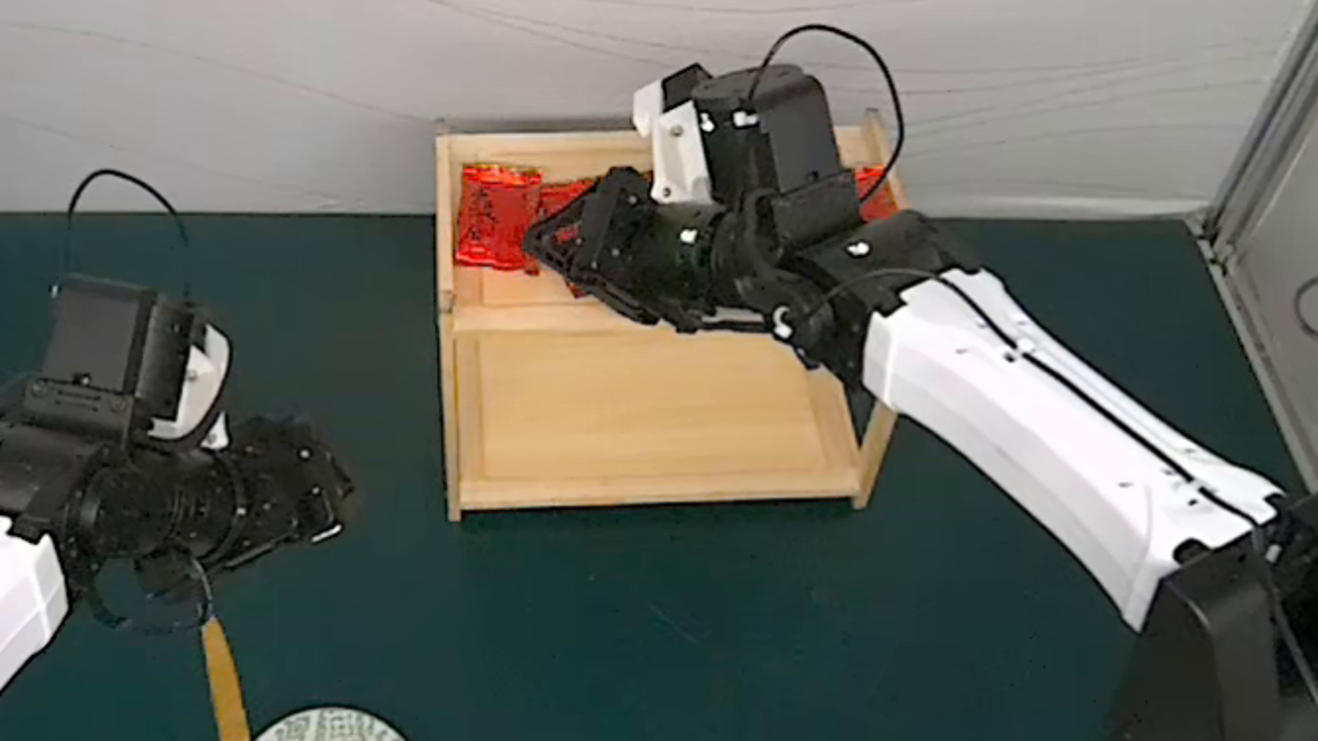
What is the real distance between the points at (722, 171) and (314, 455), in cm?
25.6
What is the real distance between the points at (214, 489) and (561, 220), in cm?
27.1
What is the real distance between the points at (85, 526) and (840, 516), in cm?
63.9
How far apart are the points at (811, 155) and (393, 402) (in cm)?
34.8
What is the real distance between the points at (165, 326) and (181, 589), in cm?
16.3
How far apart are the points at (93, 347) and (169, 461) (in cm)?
8.1
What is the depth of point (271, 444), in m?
0.729
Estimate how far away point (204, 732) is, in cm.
93.7
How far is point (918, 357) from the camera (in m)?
0.637
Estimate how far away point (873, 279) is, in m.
0.655
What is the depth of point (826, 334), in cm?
67.4
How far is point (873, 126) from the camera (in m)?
0.988
